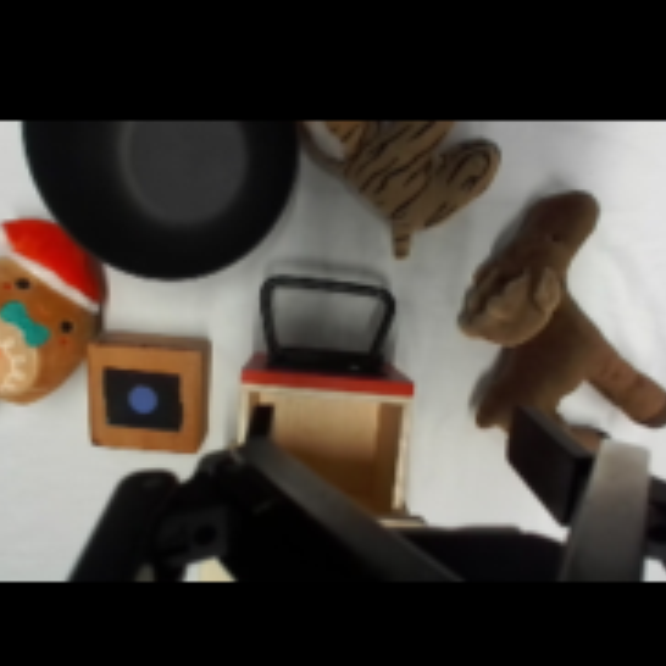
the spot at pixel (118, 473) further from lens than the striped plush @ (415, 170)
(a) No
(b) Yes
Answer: b
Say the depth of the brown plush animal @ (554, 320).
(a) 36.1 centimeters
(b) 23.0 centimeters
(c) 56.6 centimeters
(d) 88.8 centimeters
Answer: a
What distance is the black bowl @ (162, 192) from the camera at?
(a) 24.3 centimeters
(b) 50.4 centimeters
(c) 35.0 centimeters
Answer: c
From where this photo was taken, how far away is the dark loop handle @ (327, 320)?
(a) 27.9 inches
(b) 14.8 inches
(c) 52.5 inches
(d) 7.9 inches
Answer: b
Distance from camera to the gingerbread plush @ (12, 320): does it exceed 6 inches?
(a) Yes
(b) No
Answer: a
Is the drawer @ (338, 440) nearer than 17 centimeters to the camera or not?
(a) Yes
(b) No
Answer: b
